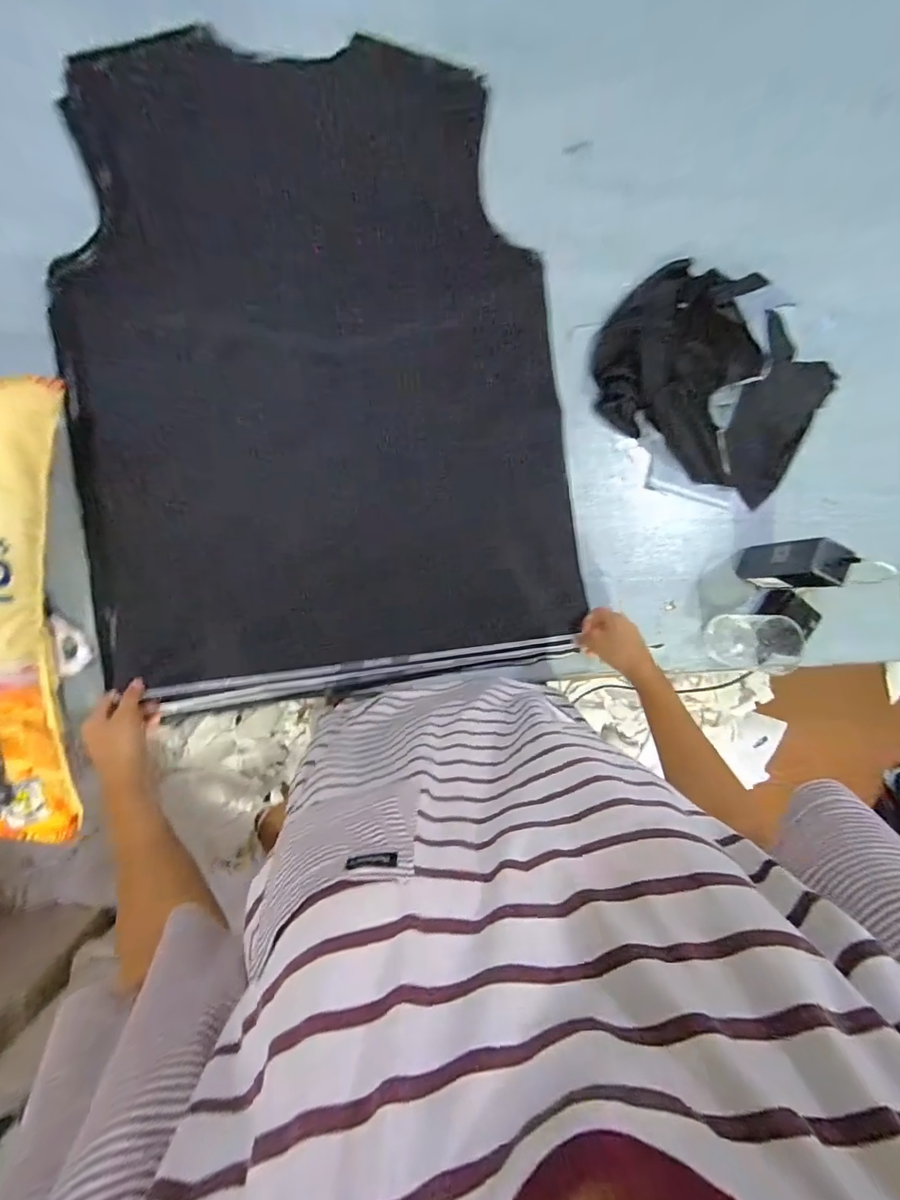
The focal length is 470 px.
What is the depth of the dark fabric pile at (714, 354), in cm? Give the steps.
Edges: (617, 305), (808, 432)
Real size ≈ 31.9 cm
Size in the image = √((808 − 617)² + (432 − 305)²) = 229 px
Depth = focal length × real size / size in the image = 470 × 31.9 / 229 = 65.5 cm
